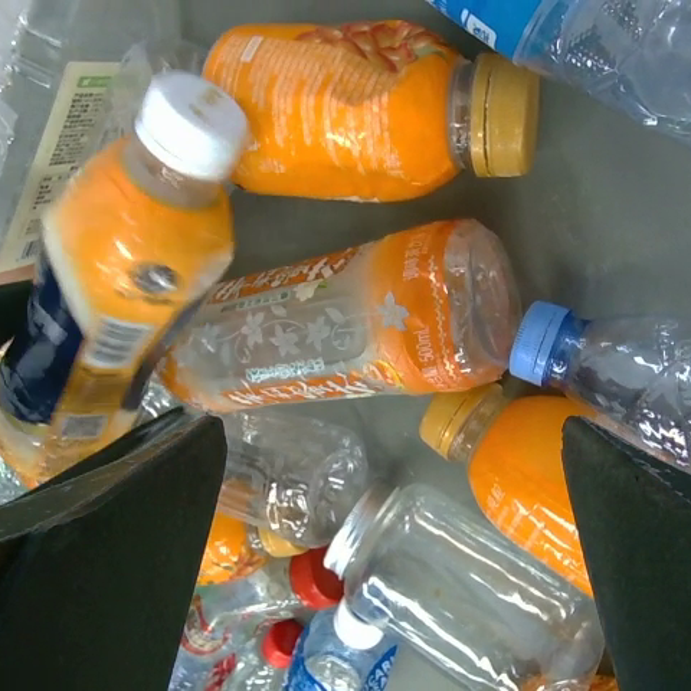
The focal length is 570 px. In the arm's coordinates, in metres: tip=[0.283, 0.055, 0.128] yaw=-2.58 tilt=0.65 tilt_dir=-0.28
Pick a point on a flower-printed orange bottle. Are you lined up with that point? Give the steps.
Flower-printed orange bottle: pixel (336, 331)
Going straight down, the gripper lands at: (474, 346)
Gap right in the picture ~ -0.054 m
Gap up in the picture ~ -0.003 m
Picture right, in the arm's axes = (cos(yaw), sin(yaw)) = (cos(-2.58), sin(-2.58)) = (-0.846, -0.533)
Picture up, in the arm's axes = (-sin(yaw), cos(yaw)) = (0.533, -0.846)
Move = gap right * picture right + gap up * picture up = -0.054 * (-0.846, -0.533) + (-0.003) * (0.533, -0.846) = (0.044, 0.031) m
Goal = tip + move = (0.283, 0.055) + (0.044, 0.031) = (0.327, 0.086) m
Distance to move = sqrt(0.044**2 + 0.031**2) = 0.054 m
Lined up (within 0.02 m)? 0.054 >= 0.02, so no
